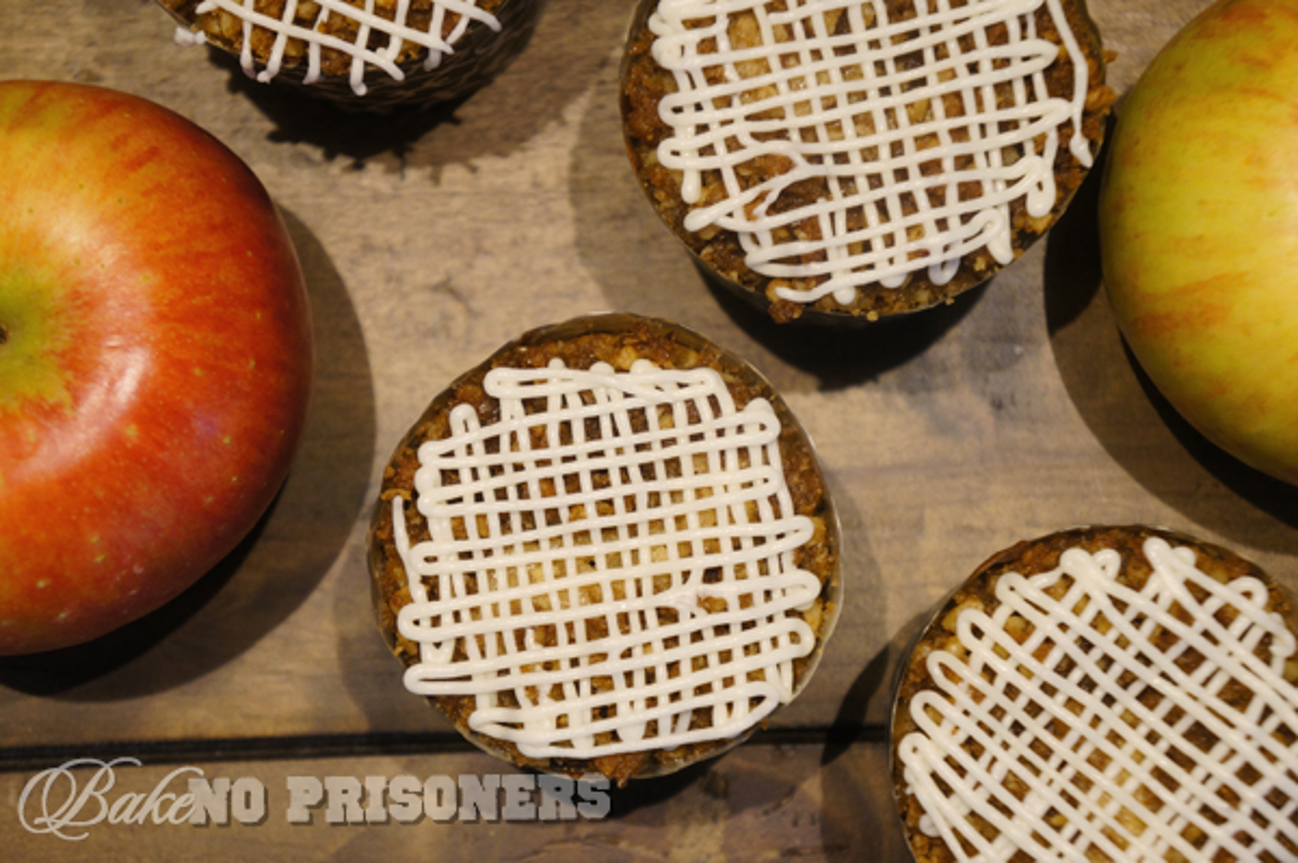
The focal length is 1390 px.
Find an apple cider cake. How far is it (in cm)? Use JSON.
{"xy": [604, 552], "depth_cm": 20.3}
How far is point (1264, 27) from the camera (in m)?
0.20
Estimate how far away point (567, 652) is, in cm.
20.1
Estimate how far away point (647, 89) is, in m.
0.21
